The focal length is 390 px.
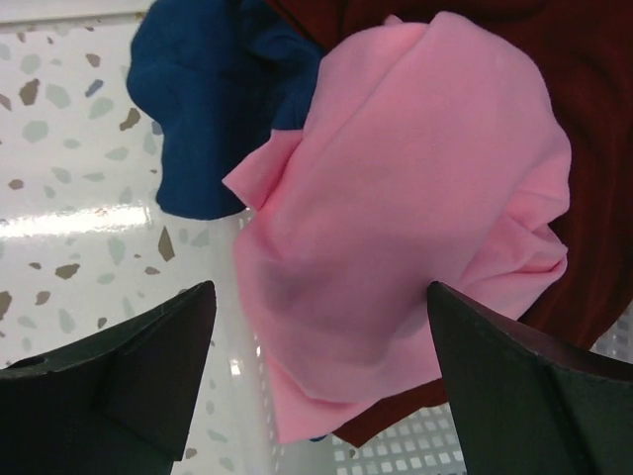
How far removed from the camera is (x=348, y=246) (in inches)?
6.30

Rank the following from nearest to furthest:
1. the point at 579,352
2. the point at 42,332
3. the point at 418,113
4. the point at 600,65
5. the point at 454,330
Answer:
the point at 579,352, the point at 454,330, the point at 418,113, the point at 600,65, the point at 42,332

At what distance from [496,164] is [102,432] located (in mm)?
154

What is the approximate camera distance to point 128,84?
0.196m

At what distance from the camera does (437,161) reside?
5.95 inches

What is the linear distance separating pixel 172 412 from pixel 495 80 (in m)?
0.167

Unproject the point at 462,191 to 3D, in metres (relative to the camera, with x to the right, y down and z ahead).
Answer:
(0.054, -0.020, 0.153)

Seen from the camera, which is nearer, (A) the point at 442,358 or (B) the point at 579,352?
(B) the point at 579,352

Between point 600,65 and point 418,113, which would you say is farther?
point 600,65

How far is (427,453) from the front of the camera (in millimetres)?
338

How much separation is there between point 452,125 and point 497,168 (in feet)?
0.085

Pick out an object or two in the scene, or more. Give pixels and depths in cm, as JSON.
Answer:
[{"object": "pink shirt", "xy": [415, 209], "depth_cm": 15.3}]

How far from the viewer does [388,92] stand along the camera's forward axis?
0.151m

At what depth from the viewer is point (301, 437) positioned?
0.219 m

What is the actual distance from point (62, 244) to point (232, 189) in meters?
0.202

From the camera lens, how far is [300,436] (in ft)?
0.718

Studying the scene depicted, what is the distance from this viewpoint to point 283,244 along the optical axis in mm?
170

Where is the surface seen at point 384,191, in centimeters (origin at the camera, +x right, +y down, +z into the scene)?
(2.4, -2.1, 15.4)
